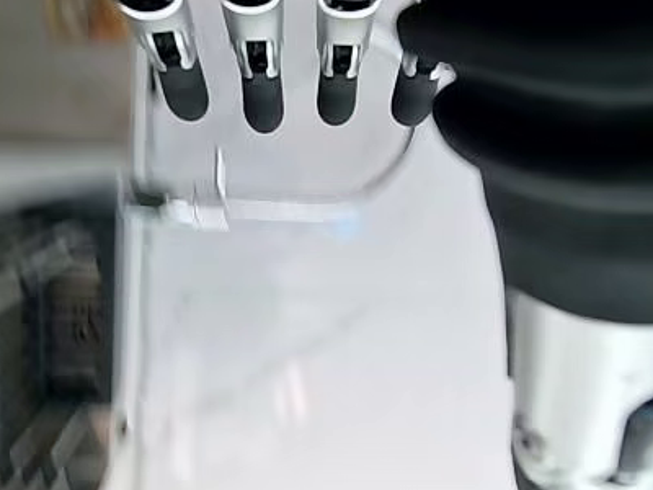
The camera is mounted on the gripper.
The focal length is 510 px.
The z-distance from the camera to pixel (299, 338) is 719 millimetres.
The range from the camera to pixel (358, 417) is 757 millimetres.
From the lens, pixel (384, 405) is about 759 millimetres away.
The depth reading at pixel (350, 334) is 728 millimetres.
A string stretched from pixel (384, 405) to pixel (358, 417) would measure 42 millimetres.
